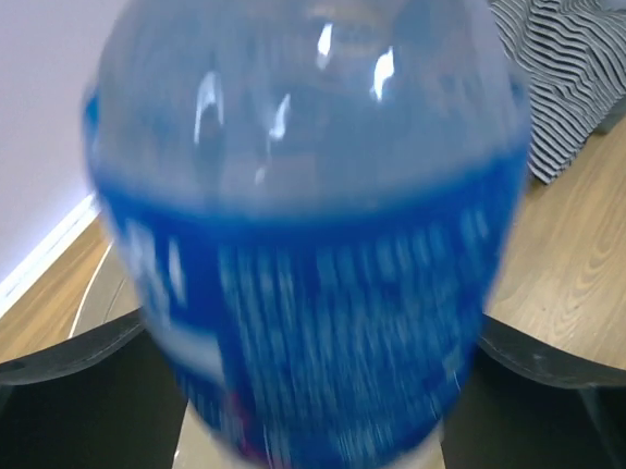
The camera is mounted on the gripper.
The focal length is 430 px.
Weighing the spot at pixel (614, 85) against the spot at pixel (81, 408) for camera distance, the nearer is the spot at pixel (81, 408).
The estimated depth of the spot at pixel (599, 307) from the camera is 0.45 metres.
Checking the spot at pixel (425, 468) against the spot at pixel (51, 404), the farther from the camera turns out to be the spot at pixel (425, 468).
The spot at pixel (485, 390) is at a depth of 0.08 metres.
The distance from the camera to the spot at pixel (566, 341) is 0.45 metres.
